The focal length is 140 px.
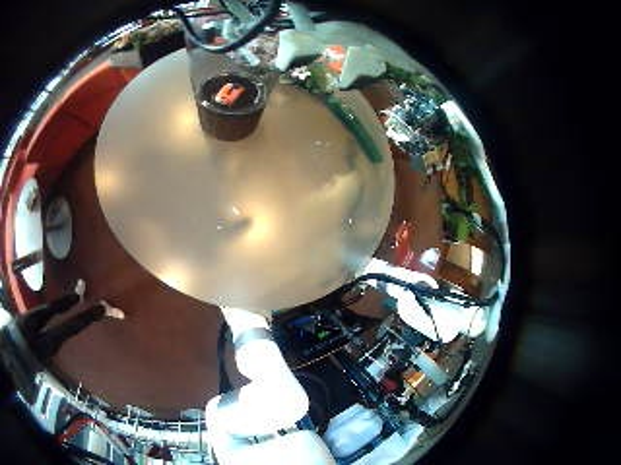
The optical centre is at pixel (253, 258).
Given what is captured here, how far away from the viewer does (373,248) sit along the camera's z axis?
1.270 feet

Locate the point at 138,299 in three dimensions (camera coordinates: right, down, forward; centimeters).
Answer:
(-90.0, 32.9, 95.5)

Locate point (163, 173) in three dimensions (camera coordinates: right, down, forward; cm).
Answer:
(-16.6, -16.2, 22.5)

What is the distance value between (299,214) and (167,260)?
0.972 feet

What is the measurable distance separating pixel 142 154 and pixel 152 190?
8.6 centimetres

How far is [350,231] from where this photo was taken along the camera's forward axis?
34.7 cm

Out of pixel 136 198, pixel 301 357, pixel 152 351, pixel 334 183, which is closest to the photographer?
pixel 136 198

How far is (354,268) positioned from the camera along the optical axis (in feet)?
1.262

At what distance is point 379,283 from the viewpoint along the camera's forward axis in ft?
1.193

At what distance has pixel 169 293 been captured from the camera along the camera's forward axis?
3.304ft

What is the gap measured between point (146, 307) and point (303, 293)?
1203 mm

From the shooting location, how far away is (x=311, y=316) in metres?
0.444

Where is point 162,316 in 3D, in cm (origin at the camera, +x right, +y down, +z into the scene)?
(-73.6, 48.4, 103.1)

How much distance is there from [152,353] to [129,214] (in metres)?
1.535

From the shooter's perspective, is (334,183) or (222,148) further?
(334,183)

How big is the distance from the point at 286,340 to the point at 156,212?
1.768 ft

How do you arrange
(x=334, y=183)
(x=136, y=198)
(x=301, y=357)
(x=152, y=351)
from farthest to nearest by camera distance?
(x=152, y=351)
(x=301, y=357)
(x=334, y=183)
(x=136, y=198)

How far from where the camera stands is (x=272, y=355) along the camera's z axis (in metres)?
0.237

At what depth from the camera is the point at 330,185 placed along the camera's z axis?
30.1 cm

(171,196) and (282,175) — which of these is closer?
(171,196)

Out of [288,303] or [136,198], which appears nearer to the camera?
[136,198]

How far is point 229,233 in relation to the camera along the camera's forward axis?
28.4cm

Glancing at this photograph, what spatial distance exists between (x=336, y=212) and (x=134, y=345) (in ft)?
5.971
